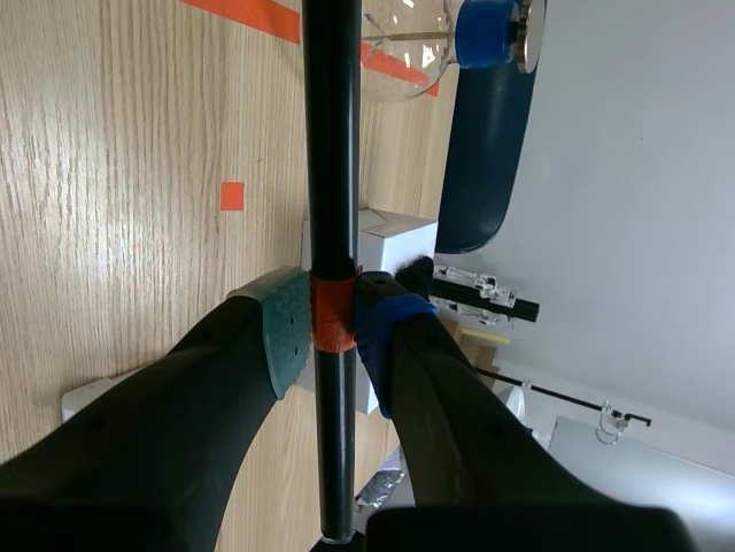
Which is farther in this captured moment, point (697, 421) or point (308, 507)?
point (697, 421)

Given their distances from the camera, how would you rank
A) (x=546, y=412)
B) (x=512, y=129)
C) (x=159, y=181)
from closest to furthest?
1. (x=159, y=181)
2. (x=512, y=129)
3. (x=546, y=412)

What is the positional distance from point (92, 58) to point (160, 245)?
99 millimetres

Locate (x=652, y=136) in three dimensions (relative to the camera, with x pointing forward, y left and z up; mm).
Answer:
(1406, -880, 434)

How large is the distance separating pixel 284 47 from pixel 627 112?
1435 mm

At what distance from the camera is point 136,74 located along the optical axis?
22.2 cm

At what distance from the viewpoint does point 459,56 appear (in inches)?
11.25

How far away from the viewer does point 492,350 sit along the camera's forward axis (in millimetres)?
2389

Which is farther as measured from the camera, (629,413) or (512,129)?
(629,413)

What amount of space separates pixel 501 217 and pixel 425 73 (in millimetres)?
426

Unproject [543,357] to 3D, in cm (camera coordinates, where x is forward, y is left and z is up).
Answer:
(226.1, -85.2, -42.2)

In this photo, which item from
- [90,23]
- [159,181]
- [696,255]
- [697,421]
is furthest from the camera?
[697,421]

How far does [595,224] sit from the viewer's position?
166.4cm

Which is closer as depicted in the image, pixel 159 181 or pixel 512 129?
pixel 159 181

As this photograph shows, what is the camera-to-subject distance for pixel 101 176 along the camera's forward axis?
0.719ft

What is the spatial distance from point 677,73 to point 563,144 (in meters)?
0.371

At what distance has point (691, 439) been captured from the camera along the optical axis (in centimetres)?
202.3

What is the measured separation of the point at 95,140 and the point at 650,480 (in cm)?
261.2

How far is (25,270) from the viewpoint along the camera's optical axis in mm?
199

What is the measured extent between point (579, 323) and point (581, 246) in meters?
0.426

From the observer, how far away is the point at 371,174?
450 millimetres

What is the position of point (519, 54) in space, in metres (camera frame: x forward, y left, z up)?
(0.280, -0.091, 0.137)

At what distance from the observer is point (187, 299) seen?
0.933ft
